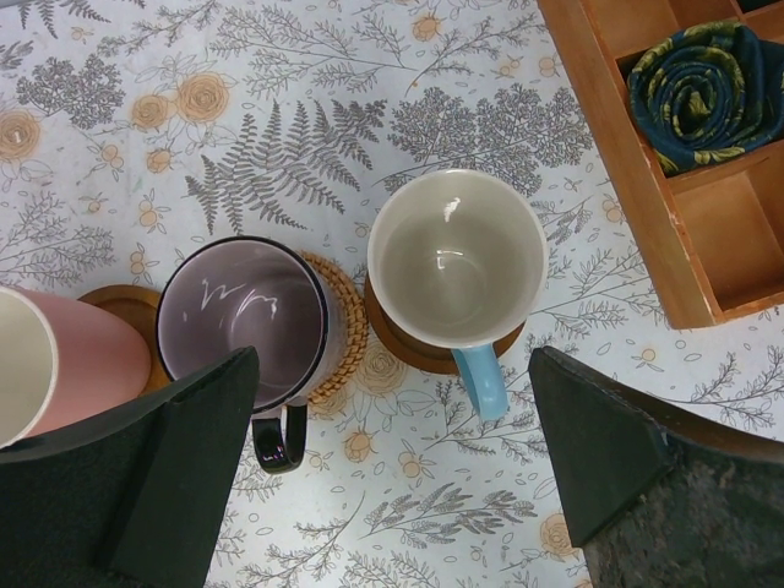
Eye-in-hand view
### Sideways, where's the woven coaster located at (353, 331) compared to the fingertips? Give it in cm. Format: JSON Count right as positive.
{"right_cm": -2.8}

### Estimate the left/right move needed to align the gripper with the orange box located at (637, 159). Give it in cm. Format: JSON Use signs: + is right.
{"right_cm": 14.9}

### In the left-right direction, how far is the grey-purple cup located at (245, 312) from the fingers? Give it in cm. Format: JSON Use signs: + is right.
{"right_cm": -9.9}

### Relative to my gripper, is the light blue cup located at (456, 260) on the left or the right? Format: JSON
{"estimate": "right"}

